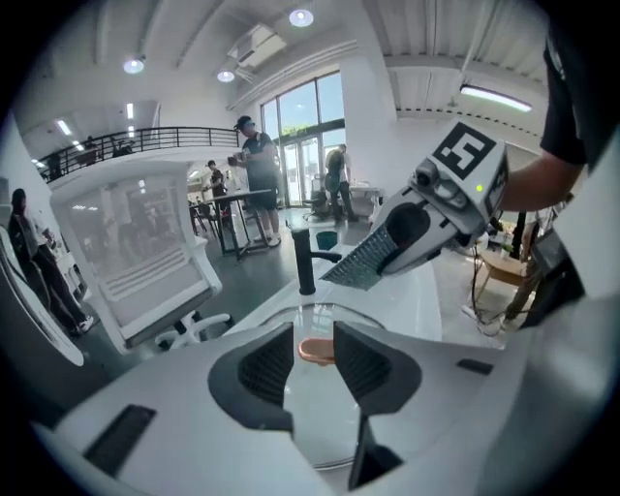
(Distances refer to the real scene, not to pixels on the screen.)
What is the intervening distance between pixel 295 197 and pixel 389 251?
5451 mm

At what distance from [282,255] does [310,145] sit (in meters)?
4.167

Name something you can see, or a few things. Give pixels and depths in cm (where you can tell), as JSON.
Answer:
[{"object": "white sink", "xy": [431, 290], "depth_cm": 33.5}, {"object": "glass lid", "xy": [313, 413]}, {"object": "mesh scrubber", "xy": [356, 268]}]

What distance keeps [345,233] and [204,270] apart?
2.382m

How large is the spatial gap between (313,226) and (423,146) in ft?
10.646

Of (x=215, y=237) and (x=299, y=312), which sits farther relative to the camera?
(x=215, y=237)

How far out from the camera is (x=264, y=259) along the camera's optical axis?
1817 mm

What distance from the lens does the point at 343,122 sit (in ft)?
11.011

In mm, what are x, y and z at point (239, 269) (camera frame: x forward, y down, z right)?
(1610, 259, -842)

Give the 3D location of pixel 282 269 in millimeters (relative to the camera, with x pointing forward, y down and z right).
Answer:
(1566, 240, -312)

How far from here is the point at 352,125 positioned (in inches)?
118.97

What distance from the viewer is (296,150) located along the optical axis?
4.468m

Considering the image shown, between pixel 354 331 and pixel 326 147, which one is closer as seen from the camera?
pixel 354 331

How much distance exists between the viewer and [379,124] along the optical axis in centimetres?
270.3

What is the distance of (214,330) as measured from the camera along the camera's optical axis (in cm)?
80.9

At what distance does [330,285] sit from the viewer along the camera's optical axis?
42.5 cm

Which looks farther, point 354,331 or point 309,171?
point 309,171

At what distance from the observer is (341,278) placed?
0.166m
